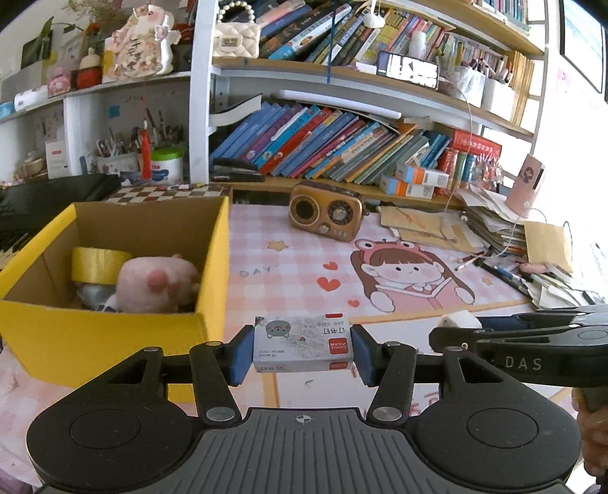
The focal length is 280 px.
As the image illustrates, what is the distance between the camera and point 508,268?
0.49 meters

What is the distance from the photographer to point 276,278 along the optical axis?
396mm

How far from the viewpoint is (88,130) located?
579 millimetres

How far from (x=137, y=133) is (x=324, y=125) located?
53.7 cm

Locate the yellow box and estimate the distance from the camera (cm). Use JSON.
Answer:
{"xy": [102, 326], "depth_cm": 15.2}

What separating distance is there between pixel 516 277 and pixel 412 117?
0.52 m

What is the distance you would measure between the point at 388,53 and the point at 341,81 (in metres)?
0.14

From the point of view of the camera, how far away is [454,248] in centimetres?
54.0

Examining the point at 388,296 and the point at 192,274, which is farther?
the point at 388,296

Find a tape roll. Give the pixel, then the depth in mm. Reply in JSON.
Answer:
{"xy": [97, 263], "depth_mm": 267}

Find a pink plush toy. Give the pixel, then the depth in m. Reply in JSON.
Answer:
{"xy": [155, 283], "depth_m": 0.254}

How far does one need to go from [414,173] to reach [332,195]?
0.30 meters

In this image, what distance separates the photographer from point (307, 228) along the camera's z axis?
0.52 meters

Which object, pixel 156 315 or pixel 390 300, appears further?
pixel 390 300

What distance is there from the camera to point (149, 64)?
40.2cm

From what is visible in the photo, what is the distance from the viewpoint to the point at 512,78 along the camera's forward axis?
523 mm

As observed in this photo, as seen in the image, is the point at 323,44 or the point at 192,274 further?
the point at 323,44

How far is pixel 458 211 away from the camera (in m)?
0.70

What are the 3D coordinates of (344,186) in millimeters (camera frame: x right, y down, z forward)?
(98, -191, 689)

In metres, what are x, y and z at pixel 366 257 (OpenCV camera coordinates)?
(0.102, -0.008, 0.471)

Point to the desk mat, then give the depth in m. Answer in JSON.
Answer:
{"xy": [296, 262], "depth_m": 0.438}
